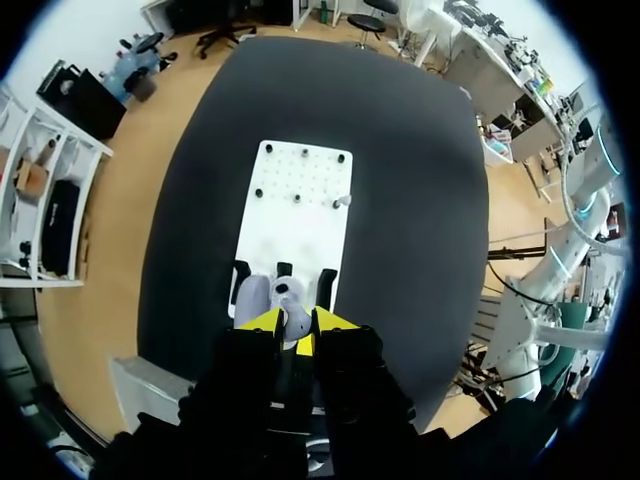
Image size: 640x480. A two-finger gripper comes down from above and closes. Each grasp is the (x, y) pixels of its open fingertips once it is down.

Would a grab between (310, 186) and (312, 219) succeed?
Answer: No

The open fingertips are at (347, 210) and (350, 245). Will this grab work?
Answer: No

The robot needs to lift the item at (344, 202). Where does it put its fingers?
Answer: [[339, 193], [340, 216]]

